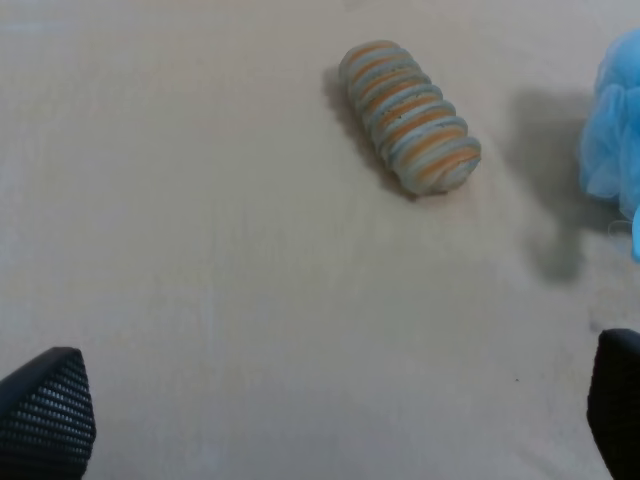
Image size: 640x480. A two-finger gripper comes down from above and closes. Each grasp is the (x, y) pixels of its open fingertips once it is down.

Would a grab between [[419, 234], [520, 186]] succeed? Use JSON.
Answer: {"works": false, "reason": "misses"}

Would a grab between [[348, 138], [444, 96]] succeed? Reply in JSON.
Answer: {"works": true}

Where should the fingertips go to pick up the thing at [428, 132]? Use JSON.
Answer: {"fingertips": [[366, 165], [470, 129]]}

